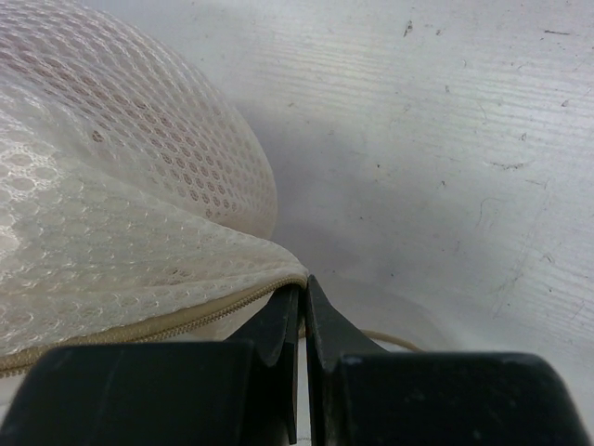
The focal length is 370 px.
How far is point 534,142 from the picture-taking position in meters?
0.163

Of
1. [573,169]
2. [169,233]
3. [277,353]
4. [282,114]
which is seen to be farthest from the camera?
[282,114]

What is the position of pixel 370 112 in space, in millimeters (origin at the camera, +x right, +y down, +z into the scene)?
(35, -61, 191)

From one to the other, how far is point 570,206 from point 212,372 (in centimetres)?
18.2

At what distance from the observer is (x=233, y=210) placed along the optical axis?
129 mm

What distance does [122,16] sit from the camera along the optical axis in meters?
0.251

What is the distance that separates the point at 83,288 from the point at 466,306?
0.561ft

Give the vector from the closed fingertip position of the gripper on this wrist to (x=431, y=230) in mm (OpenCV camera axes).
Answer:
(67, -17, 39)

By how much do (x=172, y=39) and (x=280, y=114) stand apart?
9.5 cm

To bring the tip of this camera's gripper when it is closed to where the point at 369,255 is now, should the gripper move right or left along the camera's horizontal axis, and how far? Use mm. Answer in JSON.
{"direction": "right", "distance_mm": 38}

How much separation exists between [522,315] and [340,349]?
14.3 cm

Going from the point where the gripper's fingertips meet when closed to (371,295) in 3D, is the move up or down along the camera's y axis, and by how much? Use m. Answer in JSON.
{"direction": "down", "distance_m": 0.020}

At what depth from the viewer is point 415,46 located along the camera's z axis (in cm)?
17.6

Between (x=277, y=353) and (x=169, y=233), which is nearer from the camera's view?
(x=277, y=353)

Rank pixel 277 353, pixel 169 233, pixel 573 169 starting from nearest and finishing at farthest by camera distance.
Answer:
pixel 277 353, pixel 169 233, pixel 573 169

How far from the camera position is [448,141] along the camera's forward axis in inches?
6.99

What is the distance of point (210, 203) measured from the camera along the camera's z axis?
0.399ft

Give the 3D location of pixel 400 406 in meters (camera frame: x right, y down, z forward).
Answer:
(0.008, 0.015, 0.031)

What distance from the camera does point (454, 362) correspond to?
1.30 inches

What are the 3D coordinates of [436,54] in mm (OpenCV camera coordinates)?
(63, -83, 173)

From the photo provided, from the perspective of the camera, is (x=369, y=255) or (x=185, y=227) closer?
(x=185, y=227)

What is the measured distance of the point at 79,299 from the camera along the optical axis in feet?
0.304

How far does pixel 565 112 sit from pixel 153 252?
6.84 inches

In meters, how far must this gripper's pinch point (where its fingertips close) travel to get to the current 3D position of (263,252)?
0.031

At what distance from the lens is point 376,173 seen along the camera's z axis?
0.195 meters

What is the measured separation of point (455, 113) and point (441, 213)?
0.049 metres

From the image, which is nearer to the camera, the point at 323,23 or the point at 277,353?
the point at 277,353
